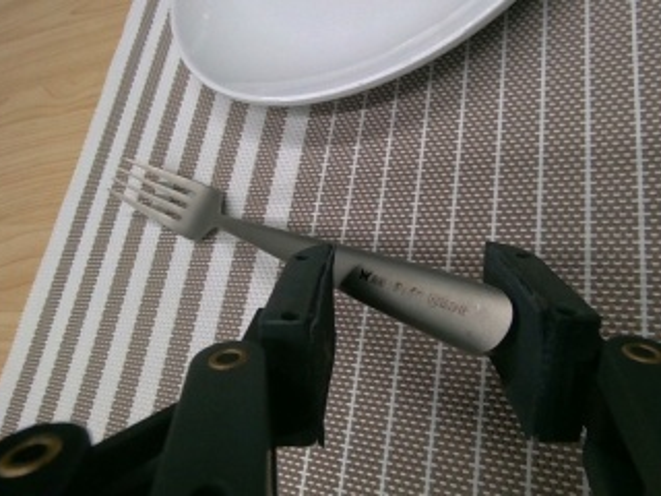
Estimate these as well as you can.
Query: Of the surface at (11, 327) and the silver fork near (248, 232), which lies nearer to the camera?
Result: The silver fork near (248, 232)
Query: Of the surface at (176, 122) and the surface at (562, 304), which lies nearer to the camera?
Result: The surface at (562, 304)
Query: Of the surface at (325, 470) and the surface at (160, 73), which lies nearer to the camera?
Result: The surface at (325, 470)
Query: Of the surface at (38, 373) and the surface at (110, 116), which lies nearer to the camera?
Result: The surface at (38, 373)
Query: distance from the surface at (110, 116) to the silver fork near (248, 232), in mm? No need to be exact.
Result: Approx. 143 mm
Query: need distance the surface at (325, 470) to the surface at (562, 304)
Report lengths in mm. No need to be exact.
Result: Approx. 95 mm
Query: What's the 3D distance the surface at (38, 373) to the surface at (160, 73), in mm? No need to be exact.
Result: Approx. 159 mm
